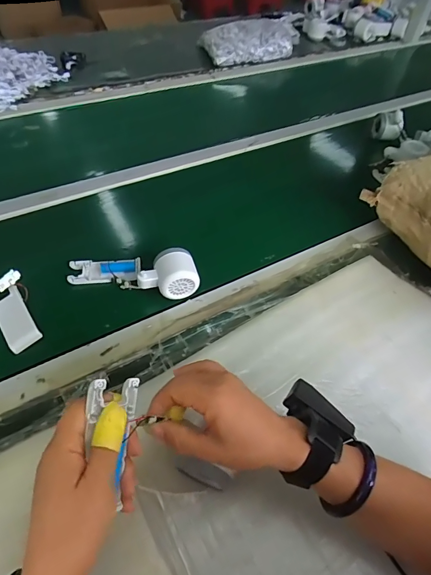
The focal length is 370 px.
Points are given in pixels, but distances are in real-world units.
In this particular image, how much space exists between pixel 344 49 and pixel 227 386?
1359 mm

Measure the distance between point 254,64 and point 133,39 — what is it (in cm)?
37.3

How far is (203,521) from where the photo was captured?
36.7cm

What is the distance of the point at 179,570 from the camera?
1.115 feet

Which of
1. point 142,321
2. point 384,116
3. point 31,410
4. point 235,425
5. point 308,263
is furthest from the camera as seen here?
point 384,116

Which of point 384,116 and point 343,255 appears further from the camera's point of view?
point 384,116

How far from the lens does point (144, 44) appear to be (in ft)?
3.678

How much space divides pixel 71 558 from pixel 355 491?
0.233 metres

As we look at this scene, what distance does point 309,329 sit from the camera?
0.515 m

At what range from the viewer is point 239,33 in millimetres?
1091

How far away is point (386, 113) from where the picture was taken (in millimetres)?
830

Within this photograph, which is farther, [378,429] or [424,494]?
[378,429]

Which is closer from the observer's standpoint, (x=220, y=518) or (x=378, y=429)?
(x=220, y=518)

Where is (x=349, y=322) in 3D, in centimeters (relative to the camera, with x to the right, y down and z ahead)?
(18.9, 5.0, 52.3)

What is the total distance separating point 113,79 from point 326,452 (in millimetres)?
1043

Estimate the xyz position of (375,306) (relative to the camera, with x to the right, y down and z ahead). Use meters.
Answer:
(0.235, 0.029, 0.544)

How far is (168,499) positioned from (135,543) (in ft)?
0.150

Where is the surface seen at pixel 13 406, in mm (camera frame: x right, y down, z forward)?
(-233, 137, 426)

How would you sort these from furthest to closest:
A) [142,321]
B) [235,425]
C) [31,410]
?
[142,321], [31,410], [235,425]

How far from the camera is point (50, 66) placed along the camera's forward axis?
98.4 cm

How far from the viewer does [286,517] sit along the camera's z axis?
1.239 feet

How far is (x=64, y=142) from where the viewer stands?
2.792 ft

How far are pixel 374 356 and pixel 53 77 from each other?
99.8 cm
